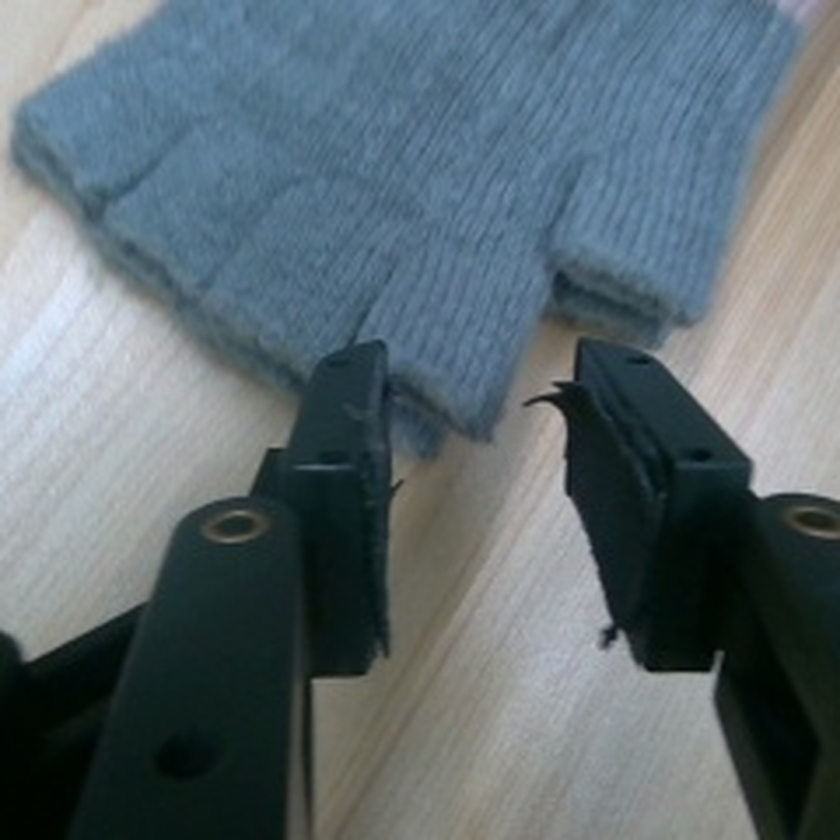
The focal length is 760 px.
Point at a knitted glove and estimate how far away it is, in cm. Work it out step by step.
Location: (351, 166)
Opposite edges: (89, 225), (729, 225)
Apparent span = 729 - 89 = 640 px
Physical span ~ 10.9 cm
Distance = focal length * physical span / apparent span = 760 * 10.9 / 640 = 12.9 cm
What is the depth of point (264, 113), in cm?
13.7
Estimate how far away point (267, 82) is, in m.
0.138
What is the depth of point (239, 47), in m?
0.139
